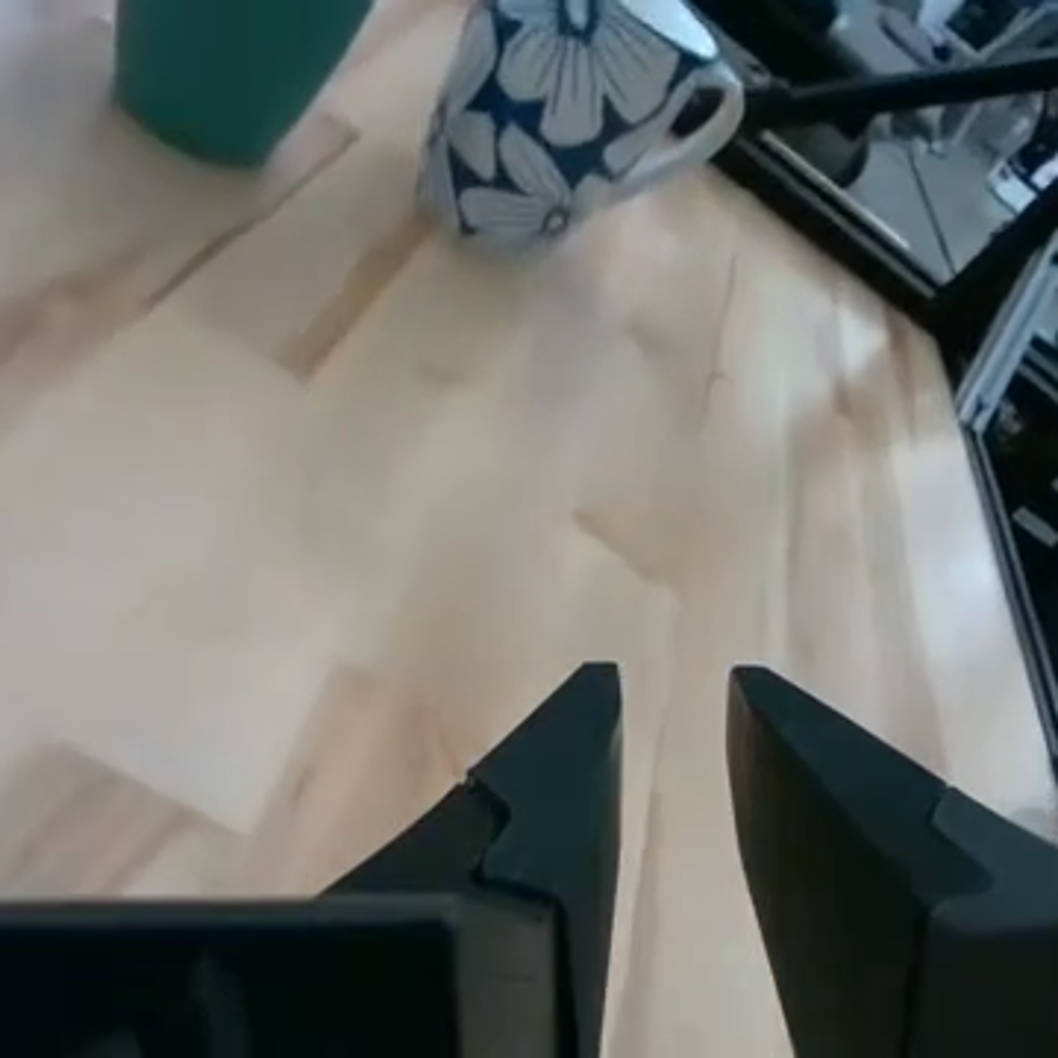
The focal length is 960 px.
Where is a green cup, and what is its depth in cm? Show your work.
Position in the image: (224, 60)
Opposite edges: (116, 83), (321, 83)
Size in the image = 321 − 116 = 205 px
Real size ≈ 6.3 cm
Distance = focal length × real size / size in the image = 960 × 6.3 / 205 = 29.5 cm
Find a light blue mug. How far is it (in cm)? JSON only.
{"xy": [577, 74], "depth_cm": 32.3}
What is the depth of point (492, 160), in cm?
34.7
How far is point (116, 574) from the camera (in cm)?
20.2
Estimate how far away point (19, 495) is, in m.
0.199
